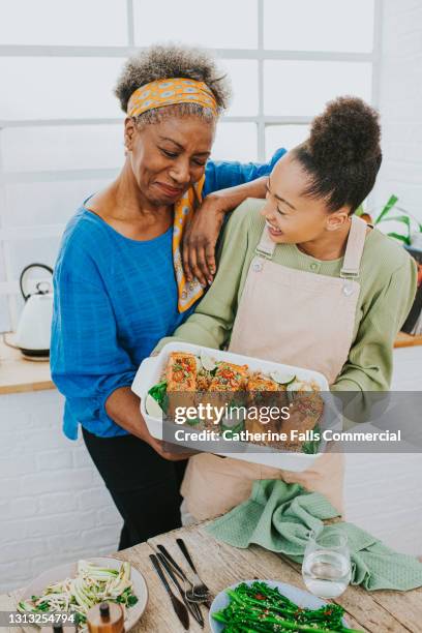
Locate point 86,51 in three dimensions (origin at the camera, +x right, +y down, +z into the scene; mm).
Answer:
(-508, -1082, 2447)

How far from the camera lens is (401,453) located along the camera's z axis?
9.07 feet

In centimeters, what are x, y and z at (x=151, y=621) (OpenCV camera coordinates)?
(-11, 55, 108)

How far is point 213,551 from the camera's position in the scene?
4.11 ft

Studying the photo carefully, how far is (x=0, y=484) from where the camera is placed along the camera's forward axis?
88.6 inches

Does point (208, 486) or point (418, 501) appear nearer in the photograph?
point (208, 486)

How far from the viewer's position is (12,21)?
7.63 ft

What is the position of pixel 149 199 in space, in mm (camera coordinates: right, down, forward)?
(-150, -286, 1463)

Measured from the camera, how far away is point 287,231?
140 centimetres

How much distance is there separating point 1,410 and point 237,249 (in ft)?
3.87

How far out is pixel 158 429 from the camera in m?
1.17

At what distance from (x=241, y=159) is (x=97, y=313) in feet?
5.39

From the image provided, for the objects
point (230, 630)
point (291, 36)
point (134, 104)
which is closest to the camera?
point (230, 630)

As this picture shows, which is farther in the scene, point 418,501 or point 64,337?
point 418,501

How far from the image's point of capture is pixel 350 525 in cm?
135

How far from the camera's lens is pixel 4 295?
8.41ft

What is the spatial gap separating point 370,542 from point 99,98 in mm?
2038

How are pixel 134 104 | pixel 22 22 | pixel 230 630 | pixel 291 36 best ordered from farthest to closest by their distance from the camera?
pixel 291 36 → pixel 22 22 → pixel 134 104 → pixel 230 630

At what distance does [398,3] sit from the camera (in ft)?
9.15

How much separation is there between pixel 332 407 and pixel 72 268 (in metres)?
0.67

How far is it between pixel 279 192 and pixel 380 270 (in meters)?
0.32

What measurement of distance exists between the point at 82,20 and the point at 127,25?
19 cm

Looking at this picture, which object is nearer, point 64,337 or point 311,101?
point 64,337
